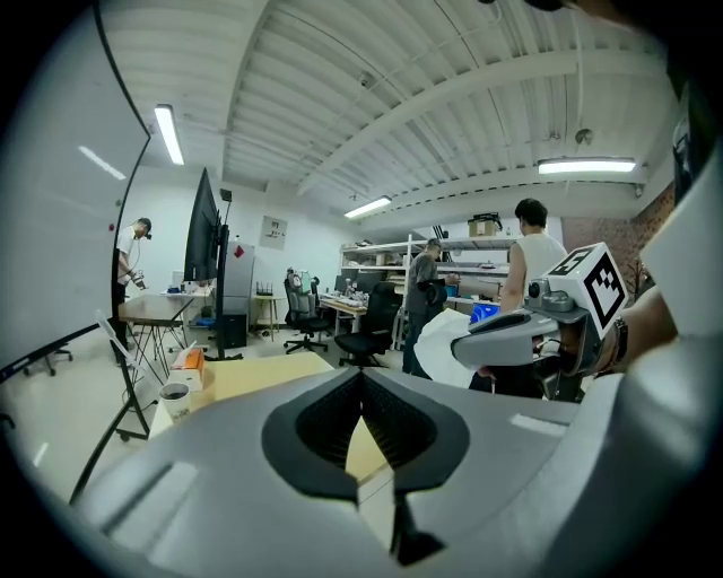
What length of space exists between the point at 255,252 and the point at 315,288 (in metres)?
1.27

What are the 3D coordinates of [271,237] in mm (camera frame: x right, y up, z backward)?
(-1663, 898, -2896)

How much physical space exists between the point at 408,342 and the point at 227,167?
396.1 centimetres

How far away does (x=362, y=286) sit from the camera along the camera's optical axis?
3.07m

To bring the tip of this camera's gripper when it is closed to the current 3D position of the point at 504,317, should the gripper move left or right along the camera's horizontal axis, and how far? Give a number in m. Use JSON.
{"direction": "right", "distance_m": 0.161}

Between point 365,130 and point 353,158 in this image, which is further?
point 353,158

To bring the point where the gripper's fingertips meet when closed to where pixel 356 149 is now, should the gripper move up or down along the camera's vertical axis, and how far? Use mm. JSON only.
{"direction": "up", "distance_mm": 1743}

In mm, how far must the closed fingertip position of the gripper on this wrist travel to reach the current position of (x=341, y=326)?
3274

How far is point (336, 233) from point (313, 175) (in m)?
1.57

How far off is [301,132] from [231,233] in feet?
6.49

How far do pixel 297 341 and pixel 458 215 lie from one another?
132.61 inches

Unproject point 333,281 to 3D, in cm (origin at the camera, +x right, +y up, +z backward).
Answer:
(-64.0, 9.7, -394.4)

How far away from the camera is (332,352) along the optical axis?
2.42 meters

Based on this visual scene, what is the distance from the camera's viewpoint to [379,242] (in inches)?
186.79

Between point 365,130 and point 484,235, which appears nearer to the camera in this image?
point 365,130

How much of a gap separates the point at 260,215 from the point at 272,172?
81.8 cm

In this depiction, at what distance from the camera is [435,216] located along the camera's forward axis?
2.96 m

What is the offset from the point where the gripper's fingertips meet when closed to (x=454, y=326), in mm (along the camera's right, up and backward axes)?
(82, 14, -40)

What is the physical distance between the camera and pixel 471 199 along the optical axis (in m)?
2.43

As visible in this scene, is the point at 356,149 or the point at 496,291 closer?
the point at 356,149

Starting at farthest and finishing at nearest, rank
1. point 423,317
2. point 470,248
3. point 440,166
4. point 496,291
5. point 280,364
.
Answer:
point 496,291
point 470,248
point 440,166
point 423,317
point 280,364

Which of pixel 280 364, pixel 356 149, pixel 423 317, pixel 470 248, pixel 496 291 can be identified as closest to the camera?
pixel 280 364

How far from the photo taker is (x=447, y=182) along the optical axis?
2372mm

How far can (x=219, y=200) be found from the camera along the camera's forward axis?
89.24 inches

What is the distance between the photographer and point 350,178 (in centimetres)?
270.2

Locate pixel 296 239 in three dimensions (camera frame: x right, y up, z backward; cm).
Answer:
(-129.7, 92.5, -323.9)

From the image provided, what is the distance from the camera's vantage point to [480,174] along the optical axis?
6.434 feet
